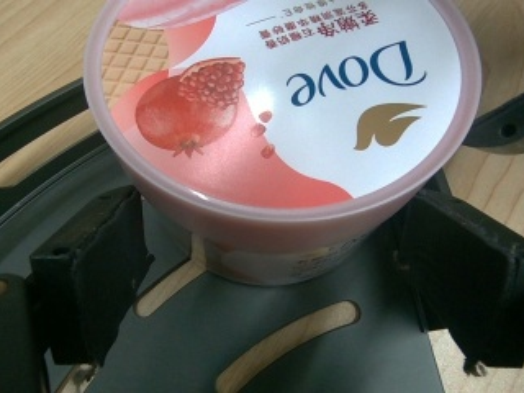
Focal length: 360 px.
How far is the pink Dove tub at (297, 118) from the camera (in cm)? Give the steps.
Physical size ~ 7.8 cm
Opposite edges: (108, 142), (460, 142)
Size in pixels = 460 - 108 = 352 px
Distance from the camera = focal length * physical size / size in pixels = 360 * 7.8 / 352 = 8.0 cm
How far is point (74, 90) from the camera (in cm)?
12.7
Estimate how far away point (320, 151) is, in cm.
7.7
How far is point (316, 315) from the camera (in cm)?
12.9
